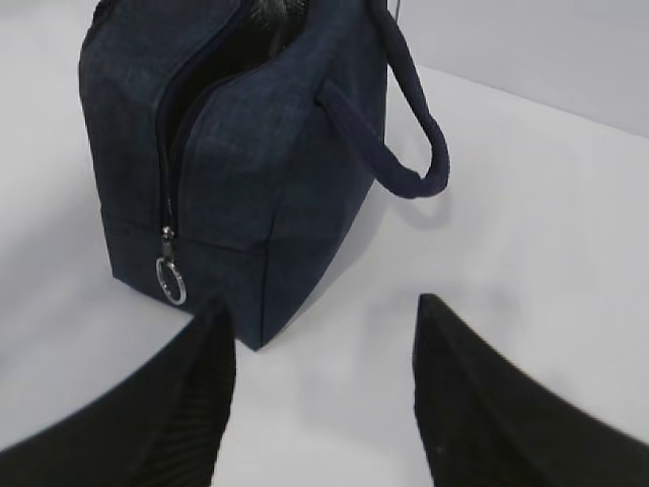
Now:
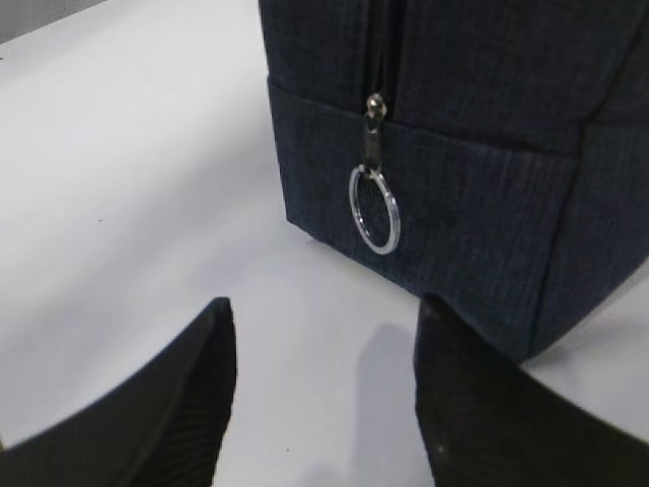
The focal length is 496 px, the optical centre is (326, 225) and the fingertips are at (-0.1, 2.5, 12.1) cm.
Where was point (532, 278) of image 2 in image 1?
[260, 306]
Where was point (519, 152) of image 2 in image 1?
[242, 254]
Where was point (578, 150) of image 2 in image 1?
[266, 252]
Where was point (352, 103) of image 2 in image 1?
[154, 228]
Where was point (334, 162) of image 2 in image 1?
[144, 254]
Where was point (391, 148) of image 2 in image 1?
[178, 249]
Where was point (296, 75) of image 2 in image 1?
[119, 211]
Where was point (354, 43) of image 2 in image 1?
[152, 198]
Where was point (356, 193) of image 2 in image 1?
[160, 272]
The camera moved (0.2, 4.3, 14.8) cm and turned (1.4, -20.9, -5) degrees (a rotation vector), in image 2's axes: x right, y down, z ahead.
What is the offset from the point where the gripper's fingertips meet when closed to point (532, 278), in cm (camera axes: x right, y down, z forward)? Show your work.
Match in image 1: (260, 306)
Lens distortion: small
Corrected for the turn = (260, 306) rotated by (-1.4, 20.9, 5) degrees = (436, 322)
Disparity in x = 436 - 532 = -96 px
Pixels from centre = 436 - 326 = 110 px
Depth = (focal length · move right - pixels from centre · move ahead) / disparity = (496 · 0.2 - 110 · 14.8) / (-96) = (99.2 - 1628) / (-96) = -1528.8 / (-96) = 15.9 cm
Right of the camera = (x - centre x) · depth / focal length = (532 - 326) · 15.9 / 496 = 6.6 cm
Down from the camera = (y - centre y) · depth / focal length = (278 - 225) · 15.9 / 496 = 1.7 cm
From the fingertips = (right, down, depth) - fingertips = (6.6, 1.7, 15.9) - (-0.1, 2.5, 12.1) = (6.7, -0.8, 3.8) cm
Between the fingers? no
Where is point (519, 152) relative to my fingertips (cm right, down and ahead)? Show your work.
Match in image 1: (242, 254)
Lens distortion: small
Corrected for the turn = (242, 254) rotated by (-1.4, 20.9, 5) degrees = (422, 267)
Disparity in y = 267 - 152 = 115 px
Pixels from centre = 267 - 225 = 42 px
Depth = (focal length · move down - pixels from centre · move ahead) / disparity = (496 · 4.3 - 42 · 14.8) / 115 = (2132.8 - 621.6) / 115 = 1511.2 / 115 = 13.1 cm
Right of the camera = (x - centre x) · depth / focal length = (519 - 326) · 13.1 / 496 = 5.1 cm
Down from the camera = (y - centre y) · depth / focal length = (152 - 225) · 13.1 / 496 = -1.9 cm
From the fingertips = (right, down, depth) - fingertips = (5.1, -1.9, 13.1) - (-0.1, 2.5, 12.1) = (5.2, -4.4, 1.0) cm
Between the fingers? no
